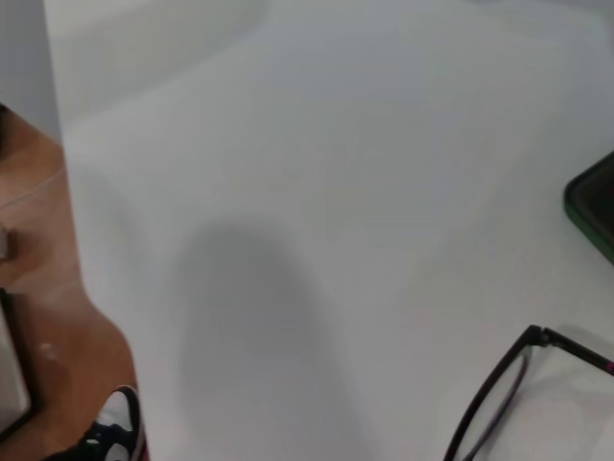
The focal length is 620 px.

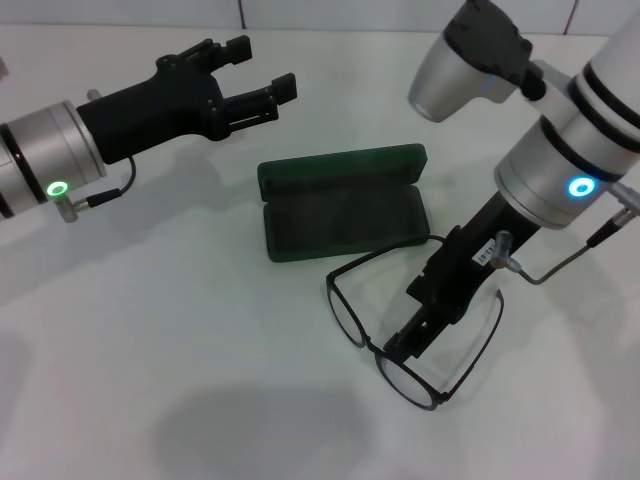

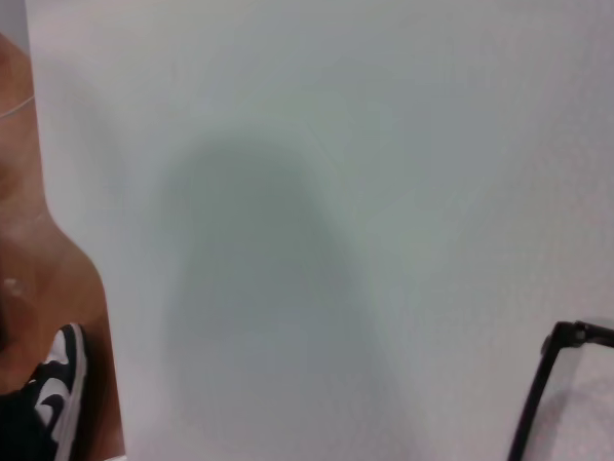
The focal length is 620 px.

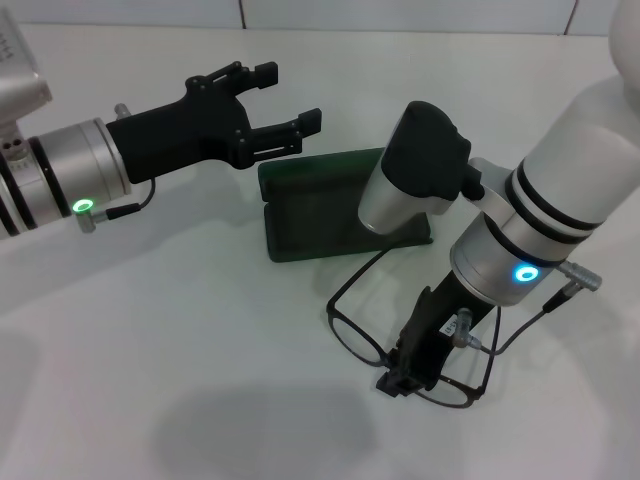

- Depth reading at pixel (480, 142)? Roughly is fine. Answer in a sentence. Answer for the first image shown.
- Pixel (480, 142) sits 30 cm from the camera.
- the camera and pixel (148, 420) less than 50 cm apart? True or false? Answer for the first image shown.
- true
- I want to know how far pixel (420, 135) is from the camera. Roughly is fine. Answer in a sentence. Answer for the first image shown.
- Along the camera's viewing axis, pixel (420, 135) is 32 cm out.
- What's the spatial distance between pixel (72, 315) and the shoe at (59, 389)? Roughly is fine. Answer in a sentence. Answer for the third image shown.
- Pixel (72, 315) and the shoe at (59, 389) are 17 cm apart.
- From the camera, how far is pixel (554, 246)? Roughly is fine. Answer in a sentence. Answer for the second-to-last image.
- The camera is separated from pixel (554, 246) by 22 cm.
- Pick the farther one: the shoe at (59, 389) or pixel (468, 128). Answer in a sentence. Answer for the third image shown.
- Comparing pixel (468, 128) and the shoe at (59, 389), the more distant object is the shoe at (59, 389).
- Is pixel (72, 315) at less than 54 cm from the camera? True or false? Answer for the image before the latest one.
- false
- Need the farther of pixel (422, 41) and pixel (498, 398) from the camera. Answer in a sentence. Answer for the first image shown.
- Given pixel (422, 41) and pixel (498, 398), the farther one from the lens is pixel (422, 41).
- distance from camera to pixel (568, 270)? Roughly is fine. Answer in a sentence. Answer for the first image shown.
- Relative to the camera, pixel (568, 270) sits at a depth of 27 cm.
